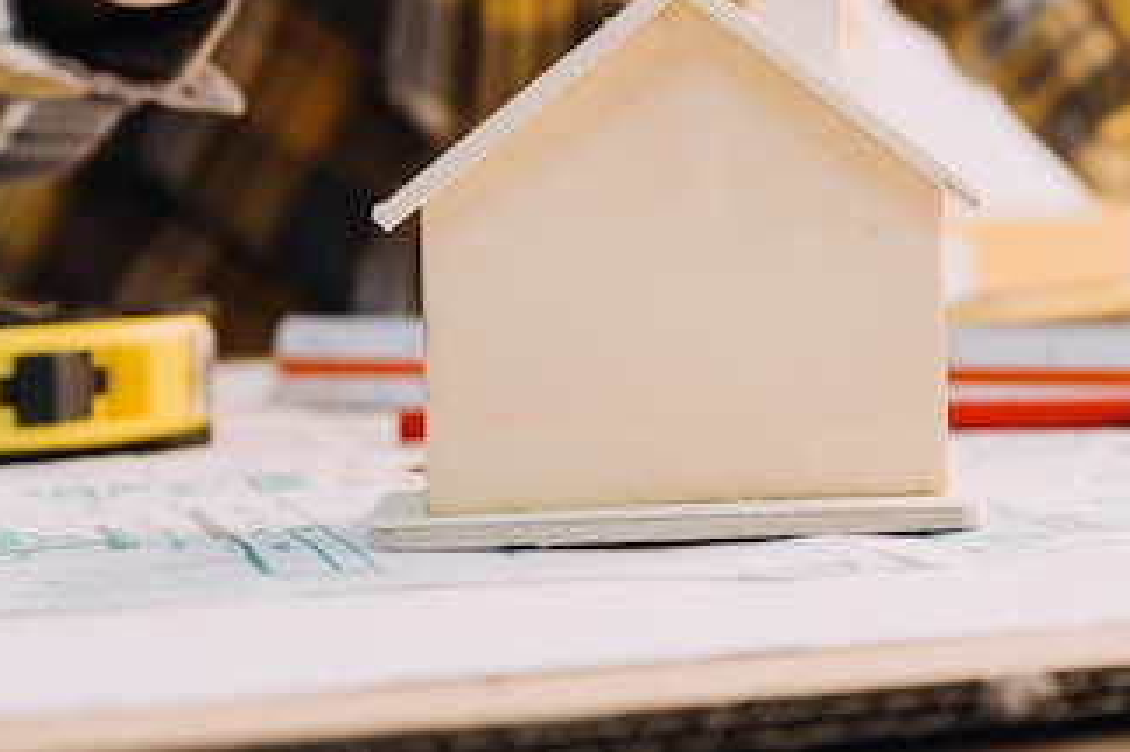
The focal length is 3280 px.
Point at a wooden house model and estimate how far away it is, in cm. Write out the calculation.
Pixel: (683, 274)
Endpoints: (376, 526), (907, 141)
Span in the image = √((907 - 376)² + (526 - 141)²) = 656 px
Physical span ≈ 12.2 cm
Depth = focal length × physical span / span in the image = 3280 × 12.2 / 656 = 61.0 cm
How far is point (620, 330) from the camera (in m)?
0.608
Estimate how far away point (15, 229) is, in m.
1.121
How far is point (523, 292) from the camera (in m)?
0.606
